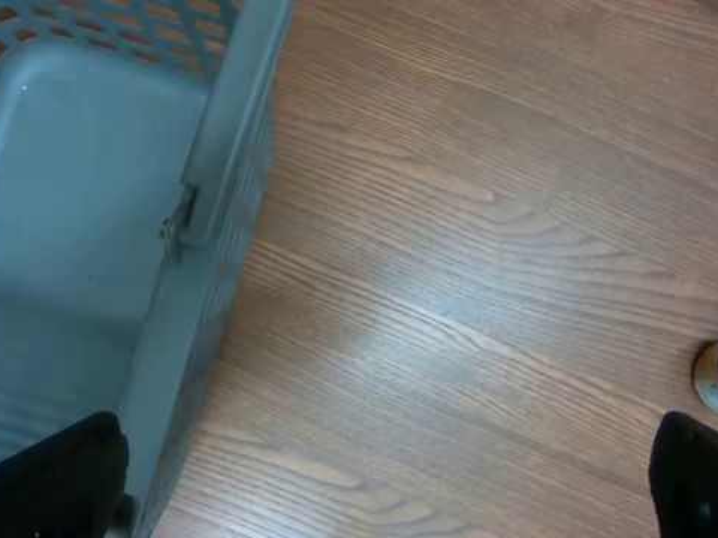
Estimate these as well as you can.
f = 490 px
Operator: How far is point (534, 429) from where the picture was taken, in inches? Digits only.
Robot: 17.1
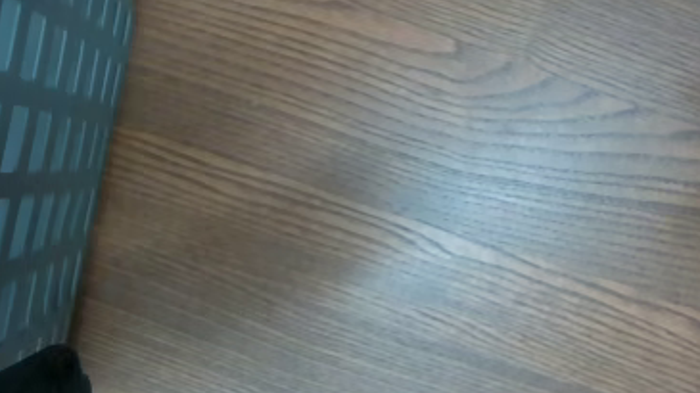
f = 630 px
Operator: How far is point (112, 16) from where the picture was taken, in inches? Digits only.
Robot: 13.3
